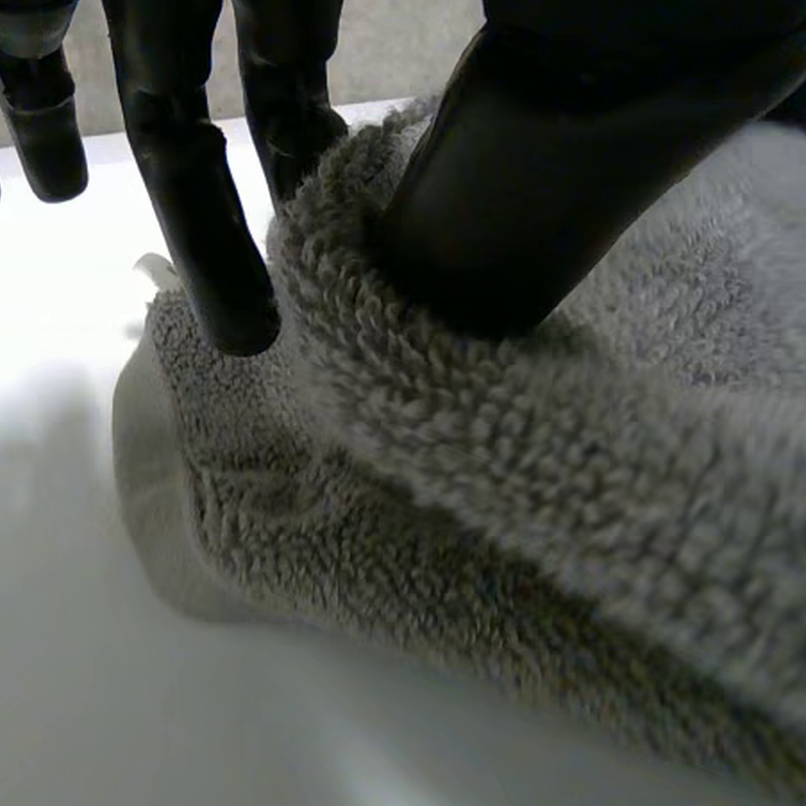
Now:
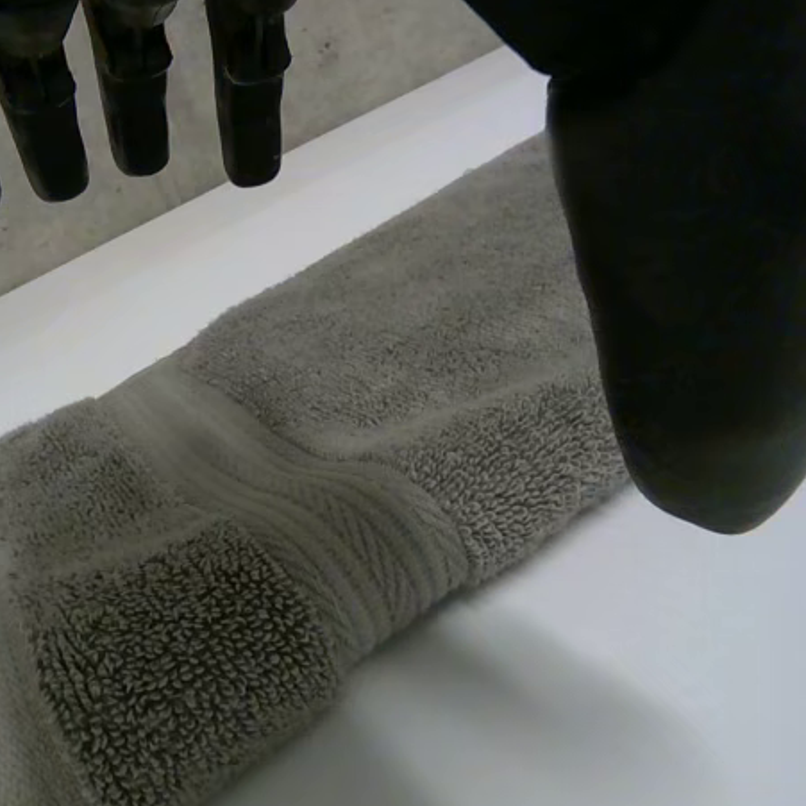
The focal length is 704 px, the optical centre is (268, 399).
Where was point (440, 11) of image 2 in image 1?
[399, 36]
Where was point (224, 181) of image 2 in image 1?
[119, 130]
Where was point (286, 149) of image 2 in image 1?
hidden
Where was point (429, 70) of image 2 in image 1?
[371, 91]
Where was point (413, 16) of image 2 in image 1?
[368, 32]
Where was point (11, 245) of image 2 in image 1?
out of view
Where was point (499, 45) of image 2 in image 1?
hidden
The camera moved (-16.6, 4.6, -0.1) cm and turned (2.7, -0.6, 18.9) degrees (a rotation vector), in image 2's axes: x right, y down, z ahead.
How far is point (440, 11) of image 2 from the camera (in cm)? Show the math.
Same point in image 1: (399, 36)
Lens distortion: small
Corrected for the turn = (399, 36) rotated by (-2.7, 0.6, -18.9) degrees = (287, 53)
Parallax in x = 287 - 440 = -153 px
Pixels from centre = 287 - 268 = 19 px
Depth = (focal length * move right - pixels from centre * move ahead) / parallax = (704 * (-16.6) - 19 * (-0.1)) / (-153) = (-11686.4 - (-1.9)) / (-153) = -11684.5 / (-153) = 76.4 cm
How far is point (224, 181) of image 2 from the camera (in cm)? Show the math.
Same point in image 1: (119, 130)
Lens distortion: small
Corrected for the turn = (119, 130) rotated by (-2.7, 0.6, -18.9) degrees = (56, 227)
Parallax in x = 56 - 224 = -168 px
Pixels from centre = 56 - 268 = -212 px
Depth = (focal length * move right - pixels from centre * move ahead) / parallax = (704 * (-16.6) - (-212) * (-0.1)) / (-168) = (-11686.4 - 21.2) / (-168) = -11707.6 / (-168) = 69.7 cm
